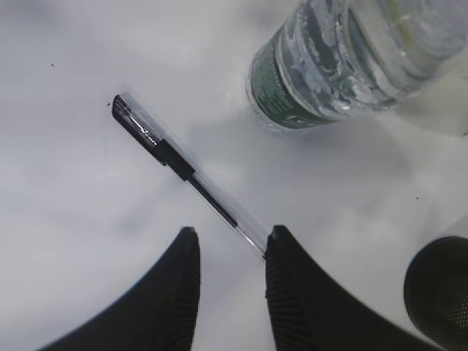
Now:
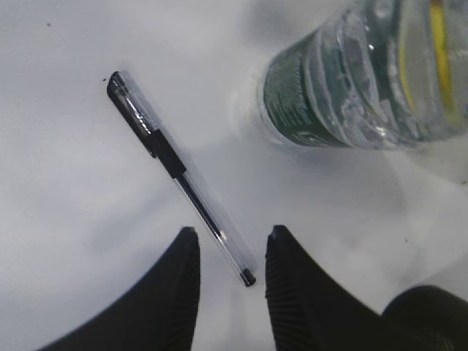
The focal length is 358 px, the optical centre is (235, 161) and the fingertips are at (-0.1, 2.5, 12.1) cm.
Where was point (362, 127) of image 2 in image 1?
[336, 101]
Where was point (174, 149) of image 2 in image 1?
[181, 155]
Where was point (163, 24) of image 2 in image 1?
[152, 44]
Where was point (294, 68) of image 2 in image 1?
[269, 61]
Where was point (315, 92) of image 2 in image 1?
[290, 79]
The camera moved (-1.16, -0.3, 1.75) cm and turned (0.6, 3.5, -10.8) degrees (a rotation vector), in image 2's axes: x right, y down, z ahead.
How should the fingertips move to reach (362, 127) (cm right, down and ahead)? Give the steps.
Match in image 1: (336, 101)
Lens distortion: small
Corrected for the turn = (336, 101) rotated by (-0.6, -3.5, 10.8) degrees = (322, 123)
Shift in x = 322 − 362 = -40 px
Pixels from centre = 322 − 235 = 87 px
Depth = (focal length × move right − pixels from centre × move ahead) ÷ shift = (358 × (-1.16) − 87 × 1.75) ÷ (-40) = (-415.28 − 152.25) ÷ (-40) = -567.53 ÷ (-40) = 14.2 cm
Right of the camera = (x − centre x) × depth ÷ focal length = (362 − 235) × 14.2 ÷ 358 = 5.0 cm
Down from the camera = (y − centre y) × depth ÷ focal length = (127 − 161) × 14.2 ÷ 358 = -1.3 cm
Offset = (right, down, depth) − fingertips = (5.0, -1.3, 14.2) − (-0.1, 2.5, 12.1) = (5.1, -3.8, 2.1) cm
Would the fingertips close on that exact spot? no
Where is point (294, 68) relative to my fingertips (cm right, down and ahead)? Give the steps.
Match in image 1: (269, 61)
Lens distortion: small
Corrected for the turn = (269, 61) rotated by (-0.6, -3.5, 10.8) degrees = (265, 72)
Shift in x = 265 − 294 = -29 px
Pixels from centre = 265 − 235 = 30 px
Depth = (focal length × move right − pixels from centre × move ahead) ÷ shift = (358 × (-1.16) − 30 × 1.75) ÷ (-29) = (-415.28 − 52.5) ÷ (-29) = -467.78 ÷ (-29) = 16.1 cm
Right of the camera = (x − centre x) × depth ÷ focal length = (294 − 235) × 16.1 ÷ 358 = 2.7 cm
Down from the camera = (y − centre y) × depth ÷ focal length = (68 − 161) × 16.1 ÷ 358 = -4.2 cm
Offset = (right, down, depth) − fingertips = (2.7, -4.2, 16.1) − (-0.1, 2.5, 12.1) = (2.8, -6.7, 4.0) cm
Would the fingertips close on that exact spot? no
